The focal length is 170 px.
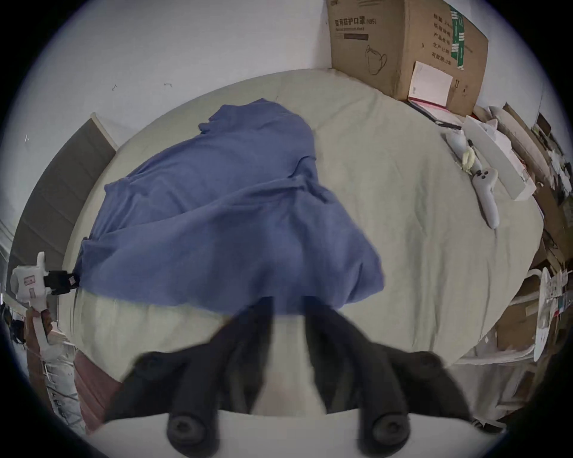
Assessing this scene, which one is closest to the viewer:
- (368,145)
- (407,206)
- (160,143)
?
(407,206)

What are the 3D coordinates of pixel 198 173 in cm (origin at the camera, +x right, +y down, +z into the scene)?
(-14.8, -9.3, 25.2)

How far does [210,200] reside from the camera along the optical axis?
217mm

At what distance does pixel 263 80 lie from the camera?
576mm

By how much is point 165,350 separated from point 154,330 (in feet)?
0.107

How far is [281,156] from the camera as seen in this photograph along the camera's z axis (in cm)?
24.1

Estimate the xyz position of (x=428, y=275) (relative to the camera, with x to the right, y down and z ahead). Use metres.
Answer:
(0.155, 0.050, 0.138)

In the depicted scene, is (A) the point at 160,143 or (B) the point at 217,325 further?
(A) the point at 160,143

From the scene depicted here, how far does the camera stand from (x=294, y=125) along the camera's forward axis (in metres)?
0.277

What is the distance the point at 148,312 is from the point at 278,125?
37.5 cm

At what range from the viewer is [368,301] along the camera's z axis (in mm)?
140

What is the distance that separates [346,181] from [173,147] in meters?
0.385

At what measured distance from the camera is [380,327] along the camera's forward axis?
0.125 metres

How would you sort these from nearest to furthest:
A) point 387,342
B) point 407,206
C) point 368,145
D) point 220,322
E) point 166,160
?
point 387,342, point 220,322, point 407,206, point 368,145, point 166,160

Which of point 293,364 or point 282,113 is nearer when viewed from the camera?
point 293,364

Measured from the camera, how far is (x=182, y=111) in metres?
0.561

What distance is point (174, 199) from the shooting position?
0.748 feet

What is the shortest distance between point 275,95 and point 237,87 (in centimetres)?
35.0

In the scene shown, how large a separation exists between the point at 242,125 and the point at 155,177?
0.215 metres

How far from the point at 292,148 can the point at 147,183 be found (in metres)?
0.313

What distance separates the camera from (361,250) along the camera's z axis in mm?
156

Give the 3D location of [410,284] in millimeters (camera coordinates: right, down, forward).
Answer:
(128, 56, 139)

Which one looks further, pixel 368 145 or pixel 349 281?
pixel 368 145
